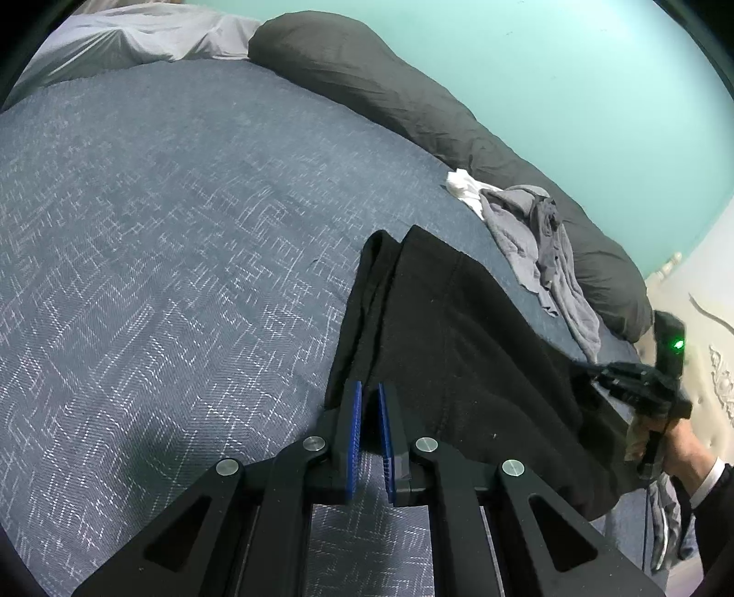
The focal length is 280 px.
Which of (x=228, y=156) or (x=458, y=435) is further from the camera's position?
(x=228, y=156)

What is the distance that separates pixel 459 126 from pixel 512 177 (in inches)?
8.03

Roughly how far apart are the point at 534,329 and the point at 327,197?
347 mm

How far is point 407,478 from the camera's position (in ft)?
0.213

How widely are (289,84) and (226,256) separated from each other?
65.8cm

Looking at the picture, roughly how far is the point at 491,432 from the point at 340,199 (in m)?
0.261

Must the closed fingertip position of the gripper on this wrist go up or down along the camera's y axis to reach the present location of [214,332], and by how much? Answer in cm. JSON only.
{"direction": "up", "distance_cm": 2.4}

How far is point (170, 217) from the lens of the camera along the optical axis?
152 mm

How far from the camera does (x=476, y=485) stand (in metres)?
0.061

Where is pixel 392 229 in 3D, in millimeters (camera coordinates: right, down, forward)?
(25, -90, 306)

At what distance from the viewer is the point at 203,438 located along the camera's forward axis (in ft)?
0.325

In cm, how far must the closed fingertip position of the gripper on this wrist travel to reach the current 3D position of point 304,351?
4.6

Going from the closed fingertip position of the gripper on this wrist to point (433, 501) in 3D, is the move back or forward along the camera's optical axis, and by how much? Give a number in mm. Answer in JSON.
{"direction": "back", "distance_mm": 73}

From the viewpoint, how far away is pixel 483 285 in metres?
0.226

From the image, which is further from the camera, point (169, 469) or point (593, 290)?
point (593, 290)

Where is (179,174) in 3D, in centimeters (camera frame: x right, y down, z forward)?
(-16.0, -11.5, 17.9)

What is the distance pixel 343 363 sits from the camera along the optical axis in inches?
6.38

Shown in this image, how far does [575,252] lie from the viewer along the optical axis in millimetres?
722

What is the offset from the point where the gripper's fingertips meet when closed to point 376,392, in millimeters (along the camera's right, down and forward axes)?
(4, 6, 6)

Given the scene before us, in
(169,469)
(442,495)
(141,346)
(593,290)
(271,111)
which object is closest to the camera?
(442,495)

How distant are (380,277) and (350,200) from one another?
135 mm

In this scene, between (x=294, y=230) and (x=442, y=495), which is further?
(x=294, y=230)

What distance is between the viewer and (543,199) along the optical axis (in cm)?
58.2

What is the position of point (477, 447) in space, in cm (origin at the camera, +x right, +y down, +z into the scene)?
(6.9, 8.7, 15.7)

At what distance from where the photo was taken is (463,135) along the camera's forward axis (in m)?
0.610

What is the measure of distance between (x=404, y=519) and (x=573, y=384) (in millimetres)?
267

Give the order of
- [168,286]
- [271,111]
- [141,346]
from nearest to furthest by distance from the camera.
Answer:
[141,346]
[168,286]
[271,111]
